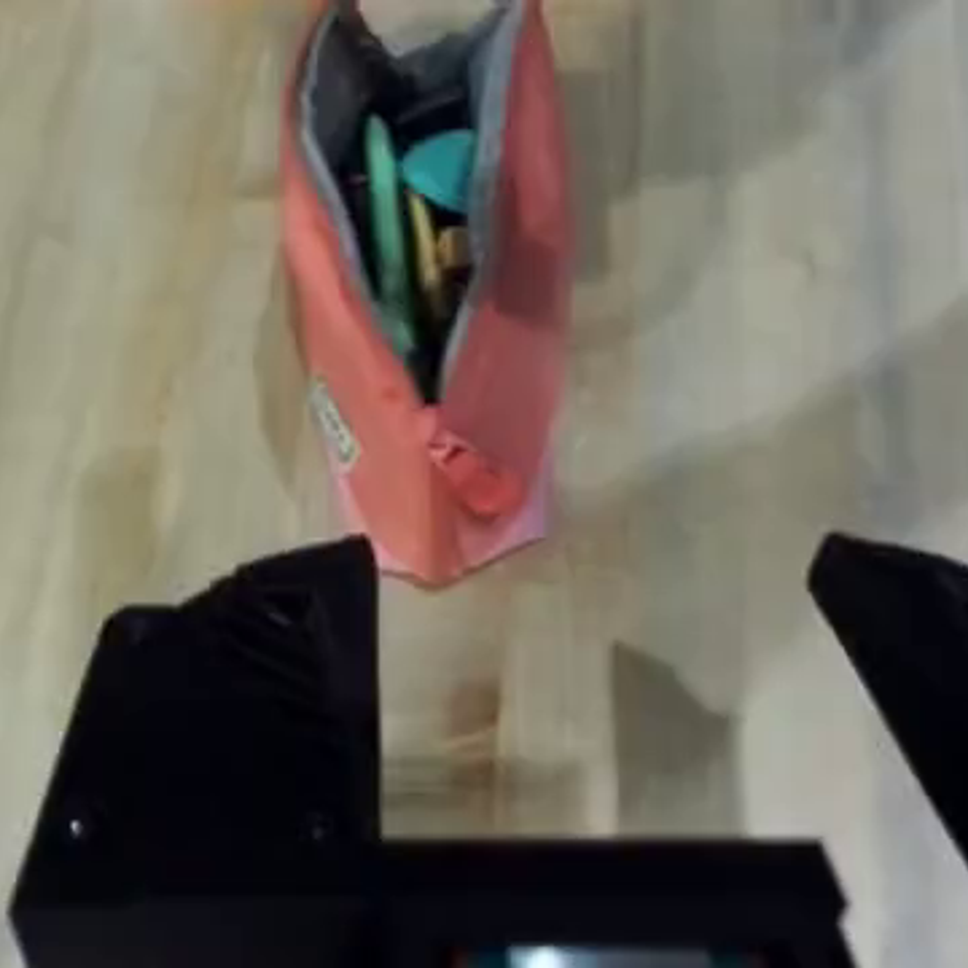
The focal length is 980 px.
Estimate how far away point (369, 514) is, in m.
0.36
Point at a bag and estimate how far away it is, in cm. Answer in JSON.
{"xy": [439, 426], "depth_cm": 30.7}
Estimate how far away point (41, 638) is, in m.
0.38
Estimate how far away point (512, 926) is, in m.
0.10
